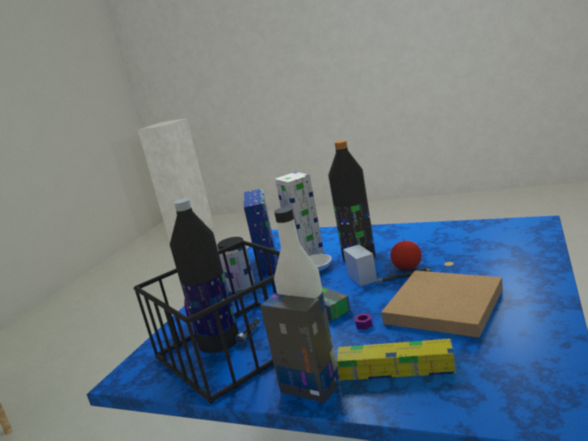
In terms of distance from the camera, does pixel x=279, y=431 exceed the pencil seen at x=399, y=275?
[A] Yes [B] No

[A]

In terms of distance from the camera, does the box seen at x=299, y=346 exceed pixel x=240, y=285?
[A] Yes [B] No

[B]

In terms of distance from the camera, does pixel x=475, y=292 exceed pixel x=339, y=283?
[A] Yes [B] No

[B]

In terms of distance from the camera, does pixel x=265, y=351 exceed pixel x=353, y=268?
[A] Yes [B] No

[B]

